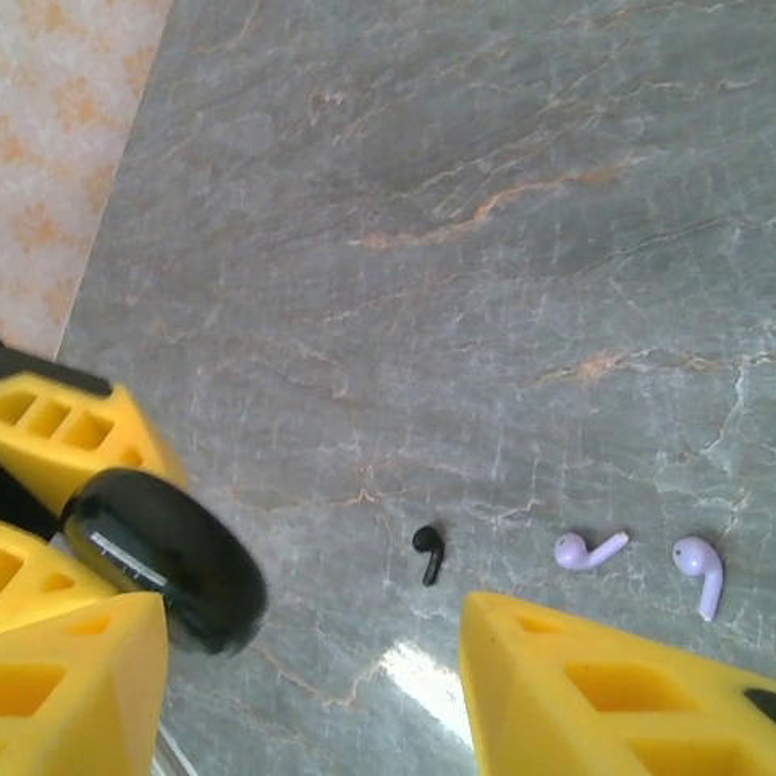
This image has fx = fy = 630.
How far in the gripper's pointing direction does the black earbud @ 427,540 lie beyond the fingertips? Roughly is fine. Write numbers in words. Eight inches.
